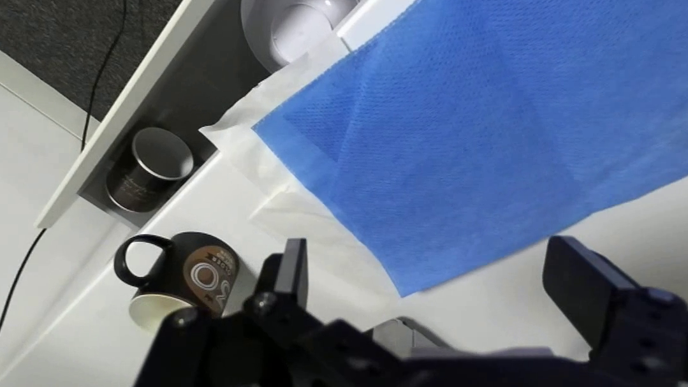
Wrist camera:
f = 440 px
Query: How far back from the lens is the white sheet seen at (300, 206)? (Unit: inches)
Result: approximately 16.6 in
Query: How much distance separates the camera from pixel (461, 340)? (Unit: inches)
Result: approximately 21.2 in
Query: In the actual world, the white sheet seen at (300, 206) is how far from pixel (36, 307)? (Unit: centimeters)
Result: approximately 102.0 cm
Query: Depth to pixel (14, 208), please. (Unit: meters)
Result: approximately 1.207 m
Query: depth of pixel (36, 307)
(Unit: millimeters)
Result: approximately 1082 mm
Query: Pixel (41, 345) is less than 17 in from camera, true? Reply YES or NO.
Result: NO
